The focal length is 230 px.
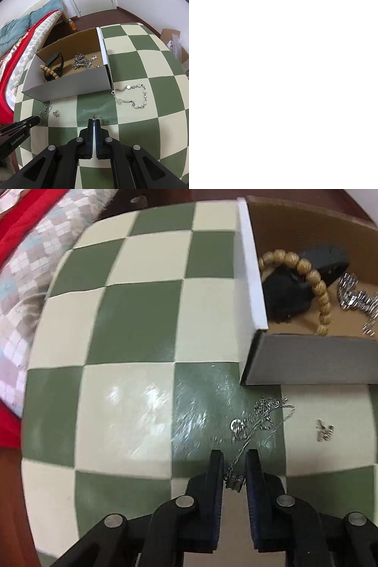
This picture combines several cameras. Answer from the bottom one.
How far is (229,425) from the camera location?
0.489 ft

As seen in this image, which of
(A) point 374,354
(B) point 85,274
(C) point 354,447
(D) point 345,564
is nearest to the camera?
(D) point 345,564

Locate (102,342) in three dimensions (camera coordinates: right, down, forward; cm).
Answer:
(-7.2, -3.0, 18.2)

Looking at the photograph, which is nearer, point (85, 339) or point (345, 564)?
point (345, 564)

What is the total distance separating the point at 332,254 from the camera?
12.8 centimetres

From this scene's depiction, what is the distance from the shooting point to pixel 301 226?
14.1 cm

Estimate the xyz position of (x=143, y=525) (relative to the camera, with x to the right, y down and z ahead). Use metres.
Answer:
(-0.018, 0.049, 0.067)

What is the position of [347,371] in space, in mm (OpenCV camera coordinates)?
(100, -6, 124)

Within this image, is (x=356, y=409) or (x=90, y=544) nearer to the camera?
(x=90, y=544)

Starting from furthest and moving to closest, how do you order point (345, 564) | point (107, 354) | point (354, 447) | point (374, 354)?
point (107, 354) > point (354, 447) > point (374, 354) > point (345, 564)

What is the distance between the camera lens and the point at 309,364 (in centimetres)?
11.8

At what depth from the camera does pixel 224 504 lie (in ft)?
0.43

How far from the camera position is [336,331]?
6.39 inches

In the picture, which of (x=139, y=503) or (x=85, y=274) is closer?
(x=139, y=503)

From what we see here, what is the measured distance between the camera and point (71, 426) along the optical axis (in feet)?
0.53

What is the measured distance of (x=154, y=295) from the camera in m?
0.19

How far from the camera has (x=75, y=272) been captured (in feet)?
0.72

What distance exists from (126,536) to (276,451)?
11.2 cm

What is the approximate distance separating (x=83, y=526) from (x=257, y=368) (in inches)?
6.62

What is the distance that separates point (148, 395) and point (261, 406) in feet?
0.26

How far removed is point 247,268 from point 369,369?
10.3 cm

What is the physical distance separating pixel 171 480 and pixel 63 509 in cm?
9.6
